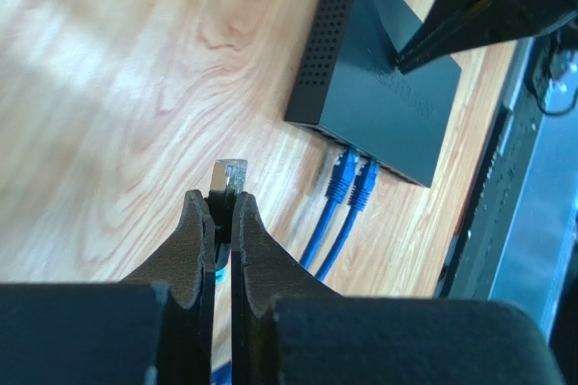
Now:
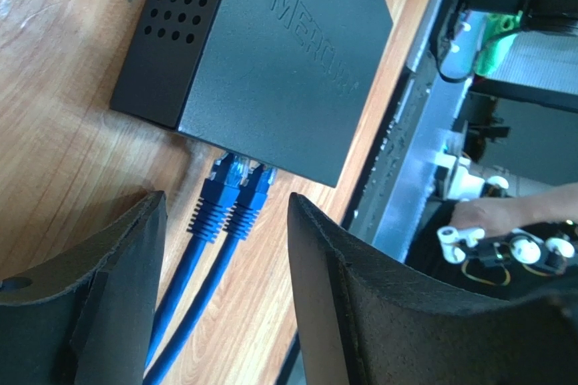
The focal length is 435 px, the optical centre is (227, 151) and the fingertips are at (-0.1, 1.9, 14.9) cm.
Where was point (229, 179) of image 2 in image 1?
[348, 164]
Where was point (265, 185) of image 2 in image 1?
[373, 175]
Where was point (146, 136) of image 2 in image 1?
[301, 138]
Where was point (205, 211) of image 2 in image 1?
[335, 182]
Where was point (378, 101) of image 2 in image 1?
[473, 134]
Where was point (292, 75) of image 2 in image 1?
[382, 101]
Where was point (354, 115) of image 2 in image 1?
[436, 133]
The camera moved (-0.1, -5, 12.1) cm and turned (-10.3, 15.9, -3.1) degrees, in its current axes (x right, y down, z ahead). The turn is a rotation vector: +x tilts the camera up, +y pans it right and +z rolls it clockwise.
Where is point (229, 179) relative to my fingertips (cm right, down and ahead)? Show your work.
Match in image 1: (348, 164)
Lens distortion: small
Without the rotation = (348, 164) rotated by (10.3, -15.9, 3.1) degrees = (226, 89)
Parallax in y = 89 - 179 = -90 px
Pixels from centre = 89 - 151 = -62 px
Depth = (focal length * move down - pixels from centre * move ahead) / parallax = (435 * (-5) - (-62) * 12.1) / (-90) = (-2175 - (-750.2)) / (-90) = -1424.8 / (-90) = 15.8 cm
Right of the camera = (x - centre x) * depth / focal length = (229 - 227) * 15.8 / 435 = 0.1 cm
Down from the camera = (y - centre y) * depth / focal length = (179 - 151) * 15.8 / 435 = 1.0 cm
Offset = (right, down, depth) - fingertips = (0.1, 1.0, 15.8) - (-0.1, 1.9, 14.9) = (0.2, -0.9, 0.9) cm
Would closing now pinch that exact spot? maybe
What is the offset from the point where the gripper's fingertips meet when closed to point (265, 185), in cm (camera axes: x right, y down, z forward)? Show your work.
Match in image 1: (373, 175)
Lens distortion: small
Without the rotation = (373, 175) rotated by (10.3, -15.9, 3.1) degrees = (248, 101)
Parallax in y = 101 - 185 = -84 px
Pixels from centre = 101 - 151 = -50 px
Depth = (focal length * move down - pixels from centre * move ahead) / parallax = (435 * (-5) - (-50) * 12.1) / (-84) = (-2175 - (-605)) / (-84) = -1570 / (-84) = 18.7 cm
Right of the camera = (x - centre x) * depth / focal length = (265 - 227) * 18.7 / 435 = 1.6 cm
Down from the camera = (y - centre y) * depth / focal length = (185 - 151) * 18.7 / 435 = 1.5 cm
Offset = (right, down, depth) - fingertips = (1.6, 1.5, 18.7) - (-0.1, 1.9, 14.9) = (1.7, -0.4, 3.8) cm
Would closing now pinch that exact spot? no
